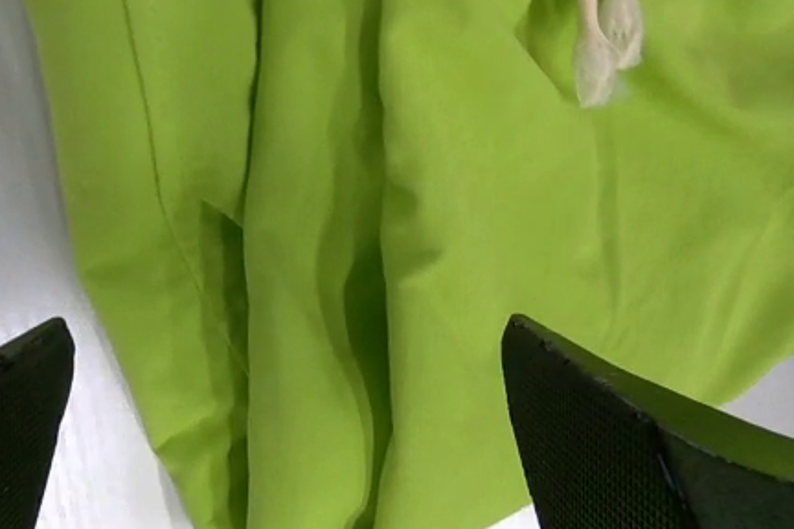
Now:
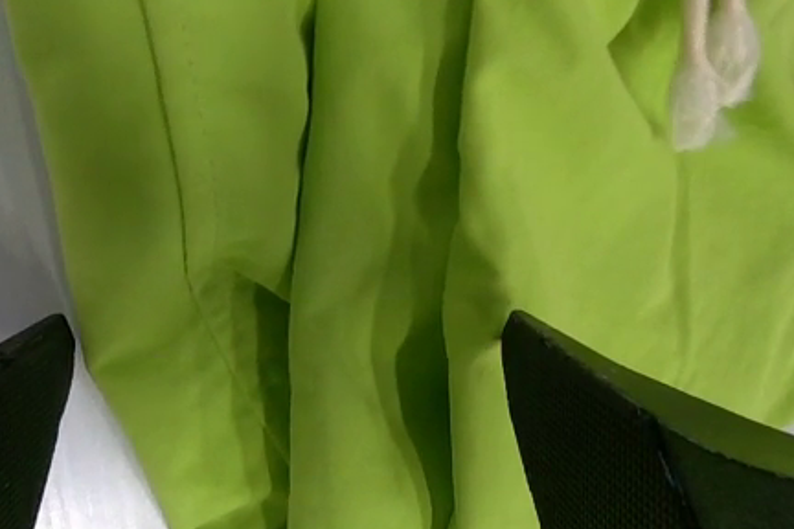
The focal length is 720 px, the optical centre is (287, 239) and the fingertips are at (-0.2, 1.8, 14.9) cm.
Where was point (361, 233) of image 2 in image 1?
[301, 166]
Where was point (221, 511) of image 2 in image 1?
[191, 420]
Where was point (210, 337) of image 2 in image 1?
[181, 258]
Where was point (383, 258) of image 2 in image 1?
[324, 191]
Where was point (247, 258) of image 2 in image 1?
[208, 183]
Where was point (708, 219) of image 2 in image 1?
[637, 187]
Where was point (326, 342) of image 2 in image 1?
[274, 260]
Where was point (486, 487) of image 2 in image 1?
[417, 400]
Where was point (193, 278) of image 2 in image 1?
[166, 203]
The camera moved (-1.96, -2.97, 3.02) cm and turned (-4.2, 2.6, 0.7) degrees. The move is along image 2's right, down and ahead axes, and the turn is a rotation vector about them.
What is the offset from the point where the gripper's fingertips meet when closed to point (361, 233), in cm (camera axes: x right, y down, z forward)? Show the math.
Match in image 1: (301, 166)
Lens distortion: small
Without the rotation = (301, 166) rotated by (4.2, -2.6, -0.7) degrees = (267, 112)
Parallax in y = 112 - 233 = -121 px
Pixels from centre = 112 - 239 = -127 px
Depth = (focal length * move down - pixels from centre * move ahead) / parallax = (720 * (-2.97) - (-127) * 3.02) / (-121) = (-2138.4 - (-383.54)) / (-121) = -1754.86 / (-121) = 14.5 cm
Right of the camera = (x - centre x) * depth / focal length = (361 - 287) * 14.5 / 720 = 1.5 cm
Down from the camera = (y - centre y) * depth / focal length = (233 - 239) * 14.5 / 720 = -0.1 cm
Offset = (right, down, depth) - fingertips = (1.5, -0.1, 14.5) - (-0.2, 1.8, 14.9) = (1.7, -1.9, -0.4) cm
Between the fingers? maybe
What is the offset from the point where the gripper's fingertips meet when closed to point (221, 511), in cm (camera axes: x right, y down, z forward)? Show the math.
Match in image 1: (191, 420)
Lens distortion: small
Without the rotation = (191, 420) rotated by (4.2, -2.6, -0.7) degrees = (161, 367)
Parallax in y = 367 - 511 = -144 px
Pixels from centre = 367 - 239 = 128 px
Depth = (focal length * move down - pixels from centre * move ahead) / parallax = (720 * (-2.97) - 128 * 3.02) / (-144) = (-2138.4 - 386.56) / (-144) = -2524.96 / (-144) = 17.5 cm
Right of the camera = (x - centre x) * depth / focal length = (221 - 287) * 17.5 / 720 = -1.6 cm
Down from the camera = (y - centre y) * depth / focal length = (511 - 239) * 17.5 / 720 = 6.6 cm
Offset = (right, down, depth) - fingertips = (-1.6, 6.6, 17.5) - (-0.2, 1.8, 14.9) = (-1.4, 4.8, 2.6) cm
Between the fingers? no
